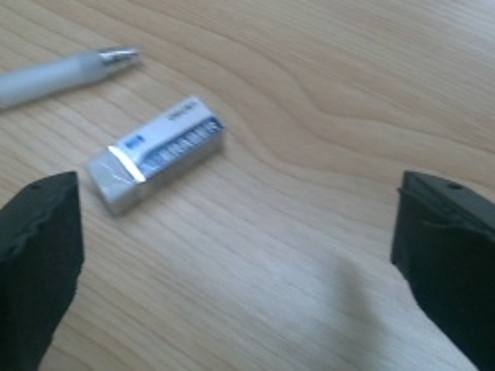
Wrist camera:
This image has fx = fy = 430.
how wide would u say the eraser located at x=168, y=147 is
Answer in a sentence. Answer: The eraser located at x=168, y=147 is approximately 1.8 cm in width.
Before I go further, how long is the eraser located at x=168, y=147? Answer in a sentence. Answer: Measured along its longest side, the eraser located at x=168, y=147 is about 4.3 cm.
